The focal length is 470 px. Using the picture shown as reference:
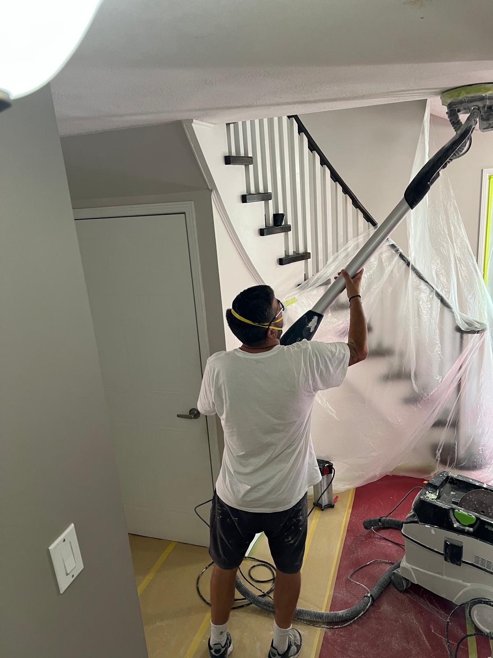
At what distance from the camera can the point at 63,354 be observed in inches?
38.9

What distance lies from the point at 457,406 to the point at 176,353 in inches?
67.9

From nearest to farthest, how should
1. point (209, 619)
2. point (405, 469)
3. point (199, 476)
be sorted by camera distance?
point (209, 619), point (199, 476), point (405, 469)

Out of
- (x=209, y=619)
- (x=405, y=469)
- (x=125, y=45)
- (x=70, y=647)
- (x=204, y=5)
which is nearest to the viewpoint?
(x=204, y=5)

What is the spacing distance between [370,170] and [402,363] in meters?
1.69

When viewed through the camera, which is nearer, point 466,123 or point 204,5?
point 204,5

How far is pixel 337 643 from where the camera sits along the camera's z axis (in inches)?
78.5

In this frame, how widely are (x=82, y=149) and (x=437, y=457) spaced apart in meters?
2.68

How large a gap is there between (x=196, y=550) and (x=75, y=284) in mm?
2119

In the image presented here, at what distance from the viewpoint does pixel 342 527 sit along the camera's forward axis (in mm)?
2715

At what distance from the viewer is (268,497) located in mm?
1728

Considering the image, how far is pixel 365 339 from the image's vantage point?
1.73m

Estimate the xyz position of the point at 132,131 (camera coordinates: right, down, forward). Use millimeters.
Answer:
(-460, -792, 1871)

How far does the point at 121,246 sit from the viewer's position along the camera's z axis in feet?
7.88

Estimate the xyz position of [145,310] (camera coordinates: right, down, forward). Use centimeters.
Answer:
(-53, -10, 246)

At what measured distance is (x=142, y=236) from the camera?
2.35 meters

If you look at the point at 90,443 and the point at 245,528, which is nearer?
the point at 90,443

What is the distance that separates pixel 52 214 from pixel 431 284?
7.58 ft

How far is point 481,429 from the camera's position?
2756mm

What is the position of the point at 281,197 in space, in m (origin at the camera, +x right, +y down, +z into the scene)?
(0.20, -0.75, 2.66)

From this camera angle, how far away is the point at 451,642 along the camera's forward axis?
1.96 meters

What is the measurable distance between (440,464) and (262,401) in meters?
1.91

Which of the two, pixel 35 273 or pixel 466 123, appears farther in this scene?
pixel 466 123
